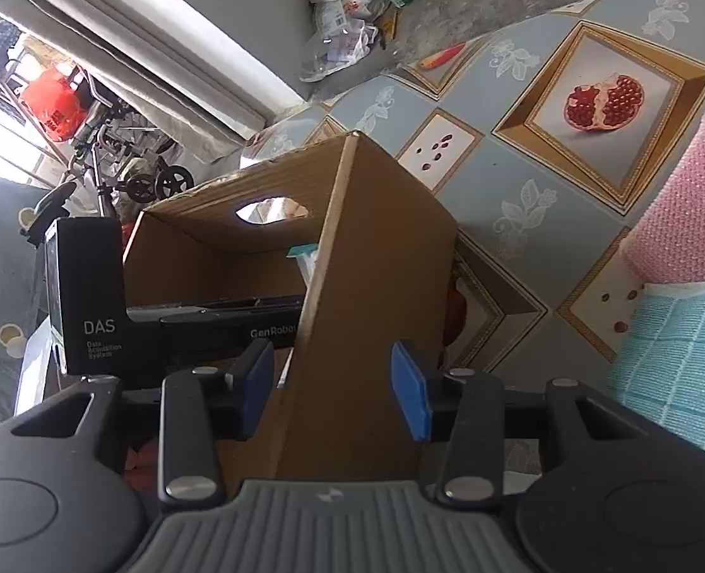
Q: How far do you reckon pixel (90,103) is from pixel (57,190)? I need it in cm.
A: I'd say 40 centimeters.
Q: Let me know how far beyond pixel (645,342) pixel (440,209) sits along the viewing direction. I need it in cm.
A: Depth difference is 12 centimeters.
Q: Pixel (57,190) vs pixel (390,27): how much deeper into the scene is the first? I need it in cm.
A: Just about 29 centimeters.
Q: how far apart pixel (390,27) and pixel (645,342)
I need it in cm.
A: Just about 149 centimeters.
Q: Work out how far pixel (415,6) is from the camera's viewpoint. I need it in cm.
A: Close to 137 centimeters.
